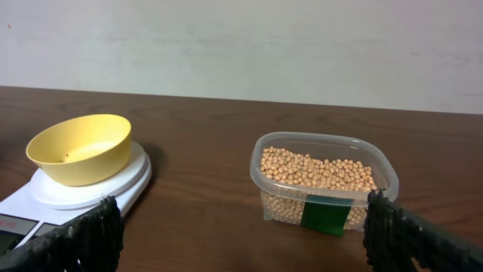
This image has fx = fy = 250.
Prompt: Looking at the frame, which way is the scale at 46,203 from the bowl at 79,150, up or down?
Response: Down.

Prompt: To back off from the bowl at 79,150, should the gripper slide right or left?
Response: Right.

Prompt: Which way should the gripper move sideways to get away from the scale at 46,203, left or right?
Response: Right.

